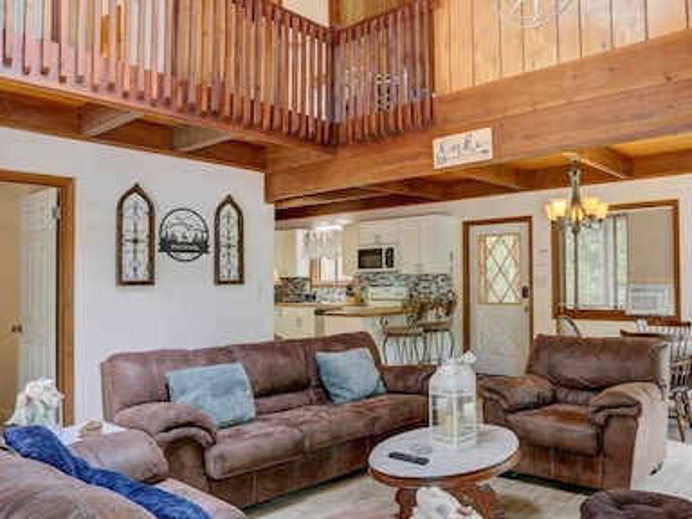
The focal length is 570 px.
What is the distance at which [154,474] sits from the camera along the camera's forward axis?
8.28 ft

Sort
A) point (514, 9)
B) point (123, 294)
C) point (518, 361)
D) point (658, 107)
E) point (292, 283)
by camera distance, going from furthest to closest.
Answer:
point (292, 283)
point (518, 361)
point (123, 294)
point (514, 9)
point (658, 107)

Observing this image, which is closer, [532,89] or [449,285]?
[532,89]

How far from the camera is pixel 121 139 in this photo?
4.88 meters

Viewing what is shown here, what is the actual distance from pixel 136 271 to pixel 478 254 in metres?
4.36

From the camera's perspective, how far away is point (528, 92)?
3.72m

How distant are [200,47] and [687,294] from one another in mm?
5151

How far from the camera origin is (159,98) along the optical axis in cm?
386

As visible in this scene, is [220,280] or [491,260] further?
[491,260]

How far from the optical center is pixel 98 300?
474 cm

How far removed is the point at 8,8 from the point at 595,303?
5.92 meters

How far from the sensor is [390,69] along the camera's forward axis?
452 centimetres

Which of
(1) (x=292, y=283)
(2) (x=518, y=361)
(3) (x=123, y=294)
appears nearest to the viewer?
(3) (x=123, y=294)

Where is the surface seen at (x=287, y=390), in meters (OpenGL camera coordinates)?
(-0.40, -0.92, -4.04)

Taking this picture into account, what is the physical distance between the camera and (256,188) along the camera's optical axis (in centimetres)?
583

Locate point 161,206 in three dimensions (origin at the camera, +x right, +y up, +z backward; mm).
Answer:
(-1587, 461, -5159)

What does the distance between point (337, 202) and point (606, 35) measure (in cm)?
570

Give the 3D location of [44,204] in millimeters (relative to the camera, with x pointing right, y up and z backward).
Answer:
(-2449, 447, -4954)

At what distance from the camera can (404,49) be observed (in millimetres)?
4458

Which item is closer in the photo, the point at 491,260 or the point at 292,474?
the point at 292,474

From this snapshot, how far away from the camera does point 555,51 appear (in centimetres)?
362

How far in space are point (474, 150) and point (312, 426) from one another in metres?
2.17

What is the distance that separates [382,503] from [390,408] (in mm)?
684
